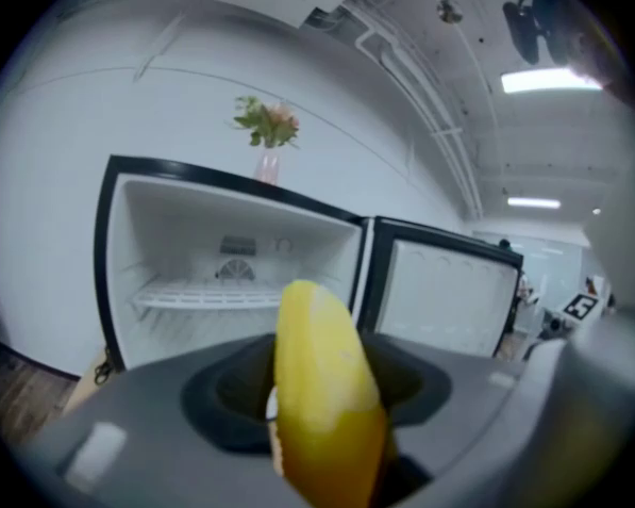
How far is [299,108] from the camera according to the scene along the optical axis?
35.09 inches

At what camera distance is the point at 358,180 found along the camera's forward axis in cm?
123.4

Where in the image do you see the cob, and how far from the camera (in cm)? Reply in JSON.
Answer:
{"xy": [321, 399], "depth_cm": 5.8}

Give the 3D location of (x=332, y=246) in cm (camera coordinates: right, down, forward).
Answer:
(3.3, -1.7, 35.3)

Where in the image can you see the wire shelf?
[205,295]

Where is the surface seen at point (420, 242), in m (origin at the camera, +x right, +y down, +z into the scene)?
(0.186, -0.021, 0.260)

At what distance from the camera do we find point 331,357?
0.074m

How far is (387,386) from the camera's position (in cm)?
6.3

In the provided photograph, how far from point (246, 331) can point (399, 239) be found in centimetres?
42.9

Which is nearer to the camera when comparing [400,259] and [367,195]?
[400,259]

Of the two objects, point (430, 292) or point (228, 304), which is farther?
point (430, 292)

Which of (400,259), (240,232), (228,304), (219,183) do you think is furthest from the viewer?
(240,232)

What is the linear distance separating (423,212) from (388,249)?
2.239m

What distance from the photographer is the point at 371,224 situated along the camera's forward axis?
280 millimetres

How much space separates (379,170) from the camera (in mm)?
1374

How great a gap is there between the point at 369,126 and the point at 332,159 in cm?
69.1

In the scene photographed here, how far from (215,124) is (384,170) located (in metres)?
1.444

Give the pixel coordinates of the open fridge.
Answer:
(119, 261)

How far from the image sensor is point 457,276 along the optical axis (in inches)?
10.13

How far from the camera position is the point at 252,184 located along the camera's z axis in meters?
0.178
